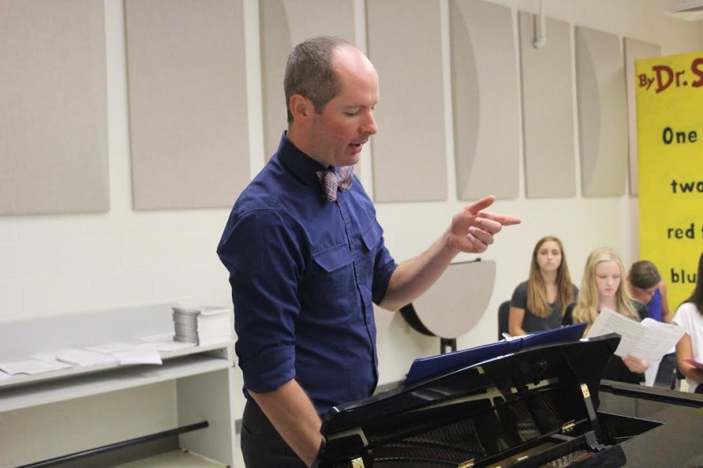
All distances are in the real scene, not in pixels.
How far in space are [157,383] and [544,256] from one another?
7.63 ft

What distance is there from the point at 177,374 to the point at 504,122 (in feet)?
11.9

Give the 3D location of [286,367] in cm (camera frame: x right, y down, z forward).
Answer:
(-13, 27, 153)

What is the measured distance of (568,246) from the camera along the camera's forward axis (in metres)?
6.62

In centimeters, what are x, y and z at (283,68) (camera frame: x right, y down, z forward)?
(-41, -99, 446)

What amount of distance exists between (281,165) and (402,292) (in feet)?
1.67

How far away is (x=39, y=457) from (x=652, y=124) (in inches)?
217

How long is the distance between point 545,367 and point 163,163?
2.83 metres

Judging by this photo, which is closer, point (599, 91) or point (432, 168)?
point (432, 168)

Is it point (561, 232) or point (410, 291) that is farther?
point (561, 232)

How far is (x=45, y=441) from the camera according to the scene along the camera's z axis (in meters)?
3.56

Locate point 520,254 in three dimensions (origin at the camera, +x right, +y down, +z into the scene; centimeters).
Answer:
(139, 17, 614)

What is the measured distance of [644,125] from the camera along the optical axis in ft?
21.7

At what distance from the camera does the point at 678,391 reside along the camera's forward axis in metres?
1.79

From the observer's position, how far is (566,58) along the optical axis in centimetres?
662

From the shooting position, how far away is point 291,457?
1.67m

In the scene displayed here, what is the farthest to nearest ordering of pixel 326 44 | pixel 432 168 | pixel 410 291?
1. pixel 432 168
2. pixel 410 291
3. pixel 326 44

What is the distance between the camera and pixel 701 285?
352cm

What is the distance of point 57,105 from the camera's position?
11.7 ft

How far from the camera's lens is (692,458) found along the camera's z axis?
131cm

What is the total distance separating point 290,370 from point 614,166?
6314 millimetres

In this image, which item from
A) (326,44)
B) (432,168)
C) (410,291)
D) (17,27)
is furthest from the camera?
(432,168)

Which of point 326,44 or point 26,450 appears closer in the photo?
point 326,44
